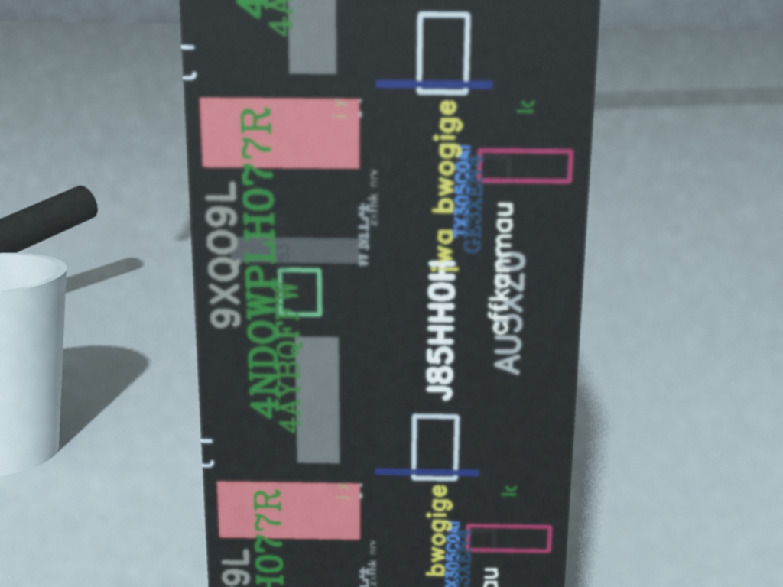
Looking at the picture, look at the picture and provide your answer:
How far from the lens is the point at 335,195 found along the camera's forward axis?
0.483 ft

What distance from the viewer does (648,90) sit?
6.195 feet

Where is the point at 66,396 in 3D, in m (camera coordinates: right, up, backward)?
(-0.162, -0.051, -0.532)

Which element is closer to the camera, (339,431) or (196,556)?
(339,431)

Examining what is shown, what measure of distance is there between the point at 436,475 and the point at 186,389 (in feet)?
1.309

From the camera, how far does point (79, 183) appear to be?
41.31 inches

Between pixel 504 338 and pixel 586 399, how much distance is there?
392mm

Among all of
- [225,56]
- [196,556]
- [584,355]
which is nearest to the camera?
[225,56]

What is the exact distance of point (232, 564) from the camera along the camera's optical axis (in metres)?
0.164

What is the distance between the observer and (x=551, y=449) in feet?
0.517

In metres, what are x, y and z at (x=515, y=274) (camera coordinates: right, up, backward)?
(0.017, 0.003, -0.150)

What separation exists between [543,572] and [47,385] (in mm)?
332

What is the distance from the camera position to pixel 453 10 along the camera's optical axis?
5.50 inches

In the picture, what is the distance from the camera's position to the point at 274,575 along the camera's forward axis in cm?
16.5

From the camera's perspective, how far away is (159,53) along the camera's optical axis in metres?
2.622

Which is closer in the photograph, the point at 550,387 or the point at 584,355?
the point at 550,387

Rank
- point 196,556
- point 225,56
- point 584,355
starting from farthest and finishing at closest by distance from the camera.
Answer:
point 584,355 → point 196,556 → point 225,56

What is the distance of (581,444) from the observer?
1.583 feet

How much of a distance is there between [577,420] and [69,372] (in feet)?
0.867

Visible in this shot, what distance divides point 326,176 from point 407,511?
0.052 metres

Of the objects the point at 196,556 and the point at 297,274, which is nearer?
the point at 297,274

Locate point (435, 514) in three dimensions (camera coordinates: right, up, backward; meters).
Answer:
(0.007, -0.033, -0.161)
